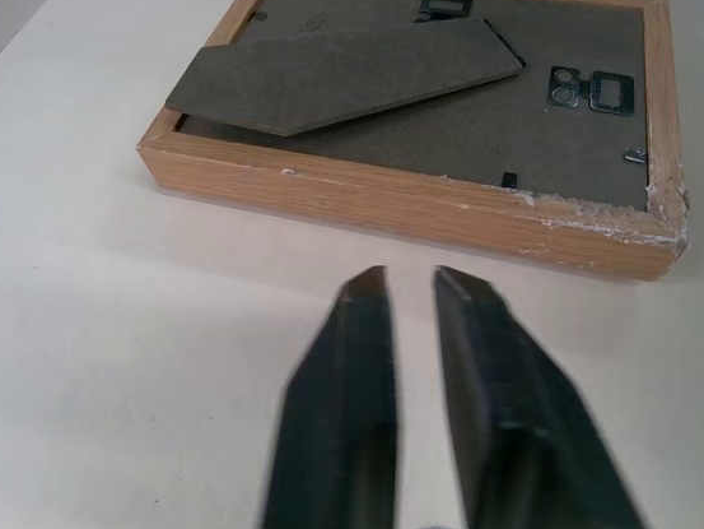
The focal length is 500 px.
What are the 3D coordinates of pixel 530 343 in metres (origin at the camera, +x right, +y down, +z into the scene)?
(0.025, 0.011, 0.071)

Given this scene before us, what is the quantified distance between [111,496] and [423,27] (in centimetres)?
17.7

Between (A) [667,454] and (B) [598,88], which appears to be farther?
(B) [598,88]

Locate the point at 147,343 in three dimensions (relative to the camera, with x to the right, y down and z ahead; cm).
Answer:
(-5.9, 2.3, 14.8)

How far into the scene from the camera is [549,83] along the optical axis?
17.0cm

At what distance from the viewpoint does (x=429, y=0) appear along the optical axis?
0.651 feet

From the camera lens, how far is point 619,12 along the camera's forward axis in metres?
0.19

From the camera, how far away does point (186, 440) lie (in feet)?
0.44

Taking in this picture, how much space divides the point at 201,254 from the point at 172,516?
76 millimetres

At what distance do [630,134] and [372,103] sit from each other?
83 mm

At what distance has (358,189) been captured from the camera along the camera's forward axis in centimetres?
15.0

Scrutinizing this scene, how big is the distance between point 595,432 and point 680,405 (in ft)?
0.28

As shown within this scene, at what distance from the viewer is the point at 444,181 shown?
0.489ft

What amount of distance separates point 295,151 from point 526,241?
0.249ft

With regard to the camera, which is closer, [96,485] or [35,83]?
[96,485]

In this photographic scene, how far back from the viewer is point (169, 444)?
13.3 centimetres

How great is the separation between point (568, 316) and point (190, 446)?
111mm

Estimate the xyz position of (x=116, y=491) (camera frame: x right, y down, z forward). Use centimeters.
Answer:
(-5.9, 5.7, 12.7)

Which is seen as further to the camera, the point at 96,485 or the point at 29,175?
the point at 29,175

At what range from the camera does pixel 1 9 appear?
23.5 cm

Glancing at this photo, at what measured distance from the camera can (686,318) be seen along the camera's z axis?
0.14 m
